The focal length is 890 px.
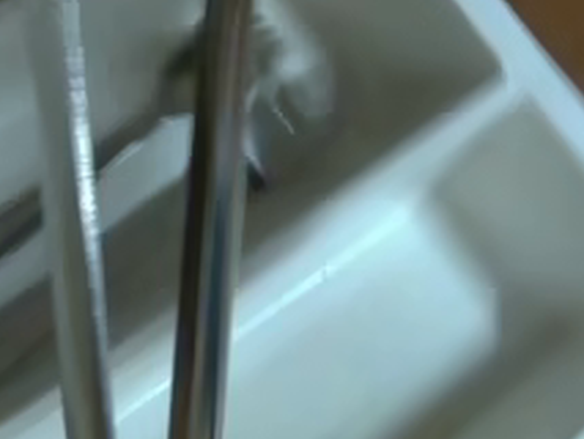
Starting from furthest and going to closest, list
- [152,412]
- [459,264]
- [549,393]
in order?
[459,264] > [549,393] > [152,412]

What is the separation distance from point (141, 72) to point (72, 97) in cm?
3.2

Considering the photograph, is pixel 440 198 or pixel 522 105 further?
pixel 440 198

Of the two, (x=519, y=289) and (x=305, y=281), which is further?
(x=519, y=289)

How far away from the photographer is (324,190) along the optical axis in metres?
0.292

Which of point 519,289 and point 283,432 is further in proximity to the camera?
point 519,289

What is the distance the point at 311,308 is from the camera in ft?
1.013

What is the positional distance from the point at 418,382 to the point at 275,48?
0.434 ft

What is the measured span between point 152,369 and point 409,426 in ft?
0.309

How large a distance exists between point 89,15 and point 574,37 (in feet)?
0.718

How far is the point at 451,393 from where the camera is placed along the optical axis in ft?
1.046

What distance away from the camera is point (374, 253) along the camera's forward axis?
326mm

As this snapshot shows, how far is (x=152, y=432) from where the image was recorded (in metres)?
0.269

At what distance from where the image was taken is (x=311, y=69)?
34.1 centimetres

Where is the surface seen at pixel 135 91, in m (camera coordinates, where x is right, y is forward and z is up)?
(-0.055, 0.309, 0.044)

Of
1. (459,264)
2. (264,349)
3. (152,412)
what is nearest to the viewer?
(152,412)

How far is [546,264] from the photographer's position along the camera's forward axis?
1.097ft

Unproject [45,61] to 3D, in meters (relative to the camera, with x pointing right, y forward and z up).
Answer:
(-0.080, 0.281, 0.051)

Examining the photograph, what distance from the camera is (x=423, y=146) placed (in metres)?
0.306

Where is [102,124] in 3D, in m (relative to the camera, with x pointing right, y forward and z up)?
(-0.065, 0.300, 0.032)

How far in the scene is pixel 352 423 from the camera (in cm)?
30.1
